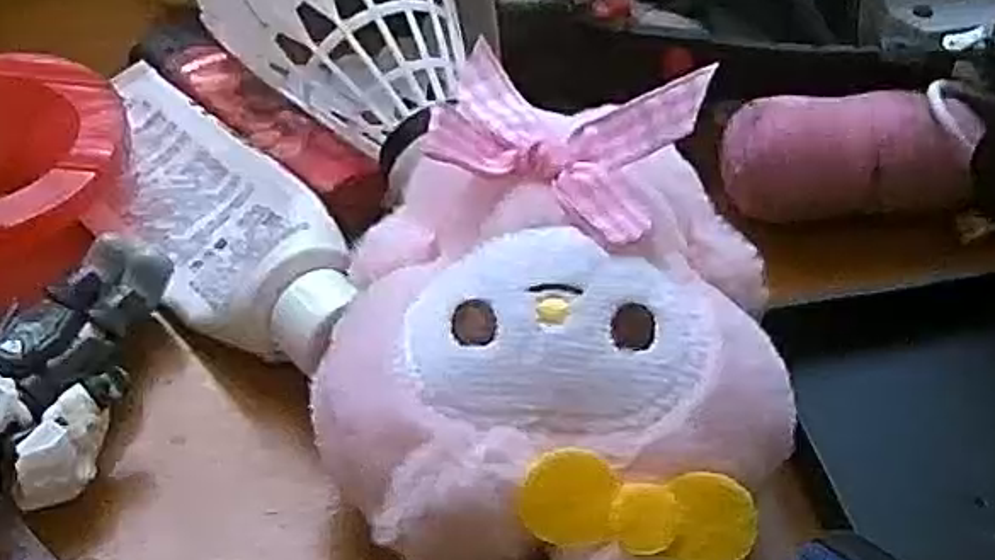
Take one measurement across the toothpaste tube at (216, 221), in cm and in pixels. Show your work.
Actual size ≈ 3.8 cm
Opposite edges: (156, 302), (266, 155)
Size in the image = sqrt((266 - 156)^2 + (302 - 155)^2) = 184 px
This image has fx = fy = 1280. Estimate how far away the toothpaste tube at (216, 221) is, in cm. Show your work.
Distance = focal length * actual size / size in the image = 1280 * 3.8 / 184 = 26.4 cm
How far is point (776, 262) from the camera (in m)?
0.260
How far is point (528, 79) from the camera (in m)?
0.280
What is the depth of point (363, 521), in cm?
21.0
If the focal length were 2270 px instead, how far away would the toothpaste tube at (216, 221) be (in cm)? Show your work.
Distance = focal length * actual size / size in the image = 2270 * 3.8 / 184 = 46.9 cm
